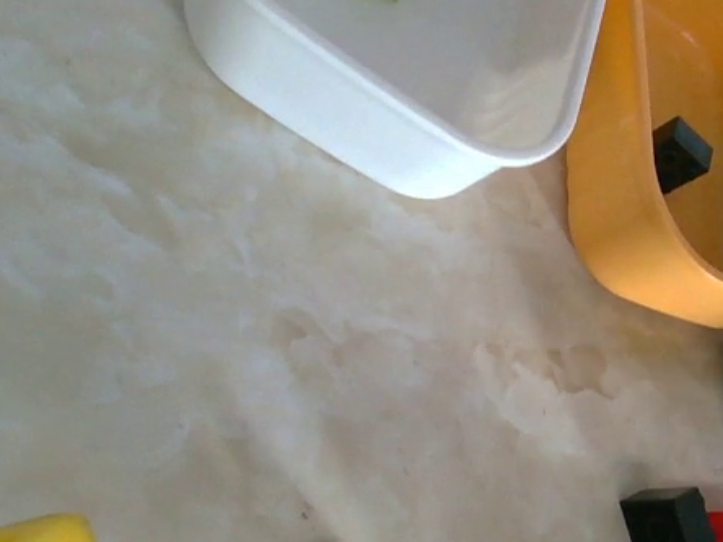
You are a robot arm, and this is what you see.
Prompt: Straight-line distance, the surface at (464, 477) to the surface at (202, 145) (centimeters)? Format: JSON
Response: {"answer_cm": 16.8}

Prompt: checking depth order, the surface at (202, 145) or the surface at (350, 80) nearer the camera? Format: JSON
Response: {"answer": "surface at (350, 80)"}

Prompt: What is the depth value of the surface at (367, 54) (centimeters)? Format: JSON
Response: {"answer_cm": 30.4}

Prompt: Let me know the depth of the surface at (464, 477). [centimeters] Format: JSON
Response: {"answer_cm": 25.7}

Prompt: camera to the surface at (446, 423) distance pls
[centimeters] Format: JSON
Response: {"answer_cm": 26.1}

